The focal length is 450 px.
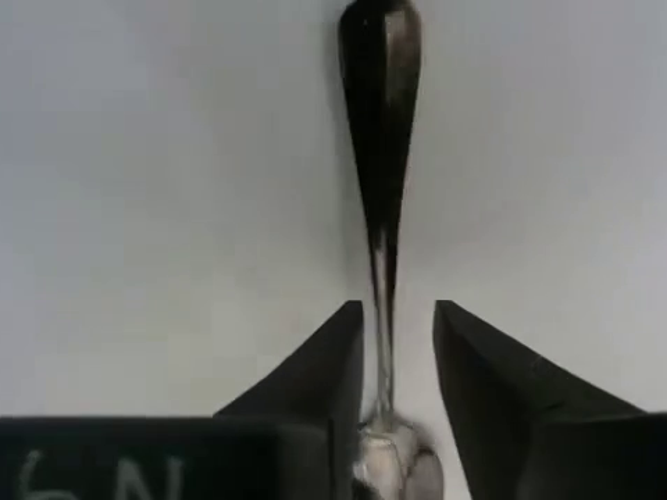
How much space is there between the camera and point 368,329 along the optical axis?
0.130 m

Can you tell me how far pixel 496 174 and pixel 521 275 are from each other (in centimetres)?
3.3

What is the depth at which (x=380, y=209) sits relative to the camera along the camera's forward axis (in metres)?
0.107

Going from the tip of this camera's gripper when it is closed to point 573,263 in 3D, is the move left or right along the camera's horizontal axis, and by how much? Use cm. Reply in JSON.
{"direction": "right", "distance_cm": 5.0}

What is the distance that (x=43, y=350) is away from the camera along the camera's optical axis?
0.440 feet

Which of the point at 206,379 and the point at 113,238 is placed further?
the point at 206,379

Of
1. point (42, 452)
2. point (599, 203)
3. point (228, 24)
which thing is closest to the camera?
point (42, 452)

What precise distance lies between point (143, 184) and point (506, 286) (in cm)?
9.9

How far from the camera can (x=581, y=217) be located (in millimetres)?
116

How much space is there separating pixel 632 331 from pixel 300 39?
13.0 centimetres

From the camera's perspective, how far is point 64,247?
0.388ft

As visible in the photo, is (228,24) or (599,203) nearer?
(228,24)

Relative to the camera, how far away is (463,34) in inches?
3.71

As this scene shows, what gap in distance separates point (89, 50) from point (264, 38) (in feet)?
0.118

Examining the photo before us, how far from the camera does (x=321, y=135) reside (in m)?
0.105

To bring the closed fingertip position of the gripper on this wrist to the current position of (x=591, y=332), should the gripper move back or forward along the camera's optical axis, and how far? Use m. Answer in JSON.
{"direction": "forward", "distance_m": 0.027}

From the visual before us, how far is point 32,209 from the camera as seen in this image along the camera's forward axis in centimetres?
11.3

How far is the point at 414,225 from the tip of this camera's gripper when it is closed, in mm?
25

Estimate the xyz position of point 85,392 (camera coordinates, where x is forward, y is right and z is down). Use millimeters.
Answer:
(142, -75, 43)

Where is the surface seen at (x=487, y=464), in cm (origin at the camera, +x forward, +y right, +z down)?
(7.5, 2.6, 3.6)

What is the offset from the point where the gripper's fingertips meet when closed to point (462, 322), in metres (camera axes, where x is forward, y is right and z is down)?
(-0.018, 0.008, -0.003)

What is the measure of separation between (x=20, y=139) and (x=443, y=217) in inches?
3.95

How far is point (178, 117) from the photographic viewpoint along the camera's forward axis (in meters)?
0.102

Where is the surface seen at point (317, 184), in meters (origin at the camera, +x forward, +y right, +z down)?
(0.111, -0.004, -0.016)

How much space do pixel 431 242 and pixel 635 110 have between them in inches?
2.31

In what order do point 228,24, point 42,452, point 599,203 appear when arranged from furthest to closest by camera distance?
1. point 599,203
2. point 228,24
3. point 42,452
